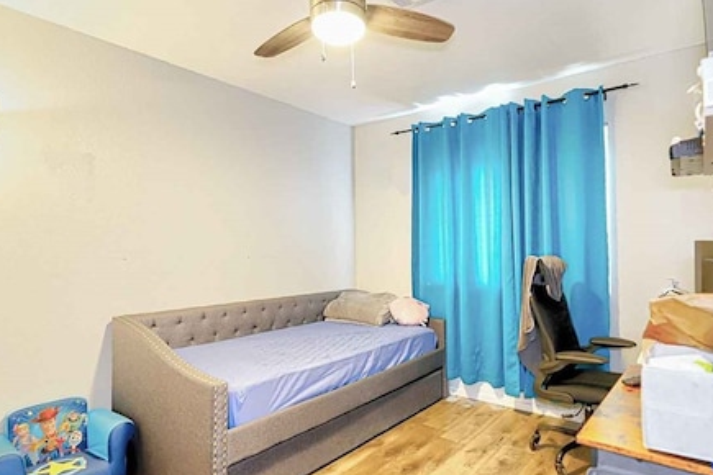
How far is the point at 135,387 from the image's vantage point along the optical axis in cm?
239

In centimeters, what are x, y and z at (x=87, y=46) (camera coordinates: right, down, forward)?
(-154, -111, 259)

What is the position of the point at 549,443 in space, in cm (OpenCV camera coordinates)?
(127, 134, 255)

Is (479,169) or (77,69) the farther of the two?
(479,169)

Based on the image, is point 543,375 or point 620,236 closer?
point 543,375

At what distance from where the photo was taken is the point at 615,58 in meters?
2.62

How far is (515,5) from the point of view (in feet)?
6.79

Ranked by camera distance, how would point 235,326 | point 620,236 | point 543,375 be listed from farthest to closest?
point 235,326, point 620,236, point 543,375

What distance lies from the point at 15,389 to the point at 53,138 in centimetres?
134

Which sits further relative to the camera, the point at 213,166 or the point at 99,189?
the point at 213,166

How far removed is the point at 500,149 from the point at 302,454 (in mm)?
2496

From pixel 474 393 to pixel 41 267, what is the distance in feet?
10.0

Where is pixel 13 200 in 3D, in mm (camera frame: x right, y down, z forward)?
(-1743, -189, 2326)

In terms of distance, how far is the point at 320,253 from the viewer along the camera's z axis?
393cm

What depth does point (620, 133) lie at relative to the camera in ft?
8.87

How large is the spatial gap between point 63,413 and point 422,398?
88.2 inches

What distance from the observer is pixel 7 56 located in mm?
2331

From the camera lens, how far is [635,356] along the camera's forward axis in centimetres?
260

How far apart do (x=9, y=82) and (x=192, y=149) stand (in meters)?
0.98

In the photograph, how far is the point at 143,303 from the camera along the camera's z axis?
2771 millimetres

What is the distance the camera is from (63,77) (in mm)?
2501

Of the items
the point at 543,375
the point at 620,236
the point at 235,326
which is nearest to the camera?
the point at 543,375

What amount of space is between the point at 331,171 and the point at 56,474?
2905 mm
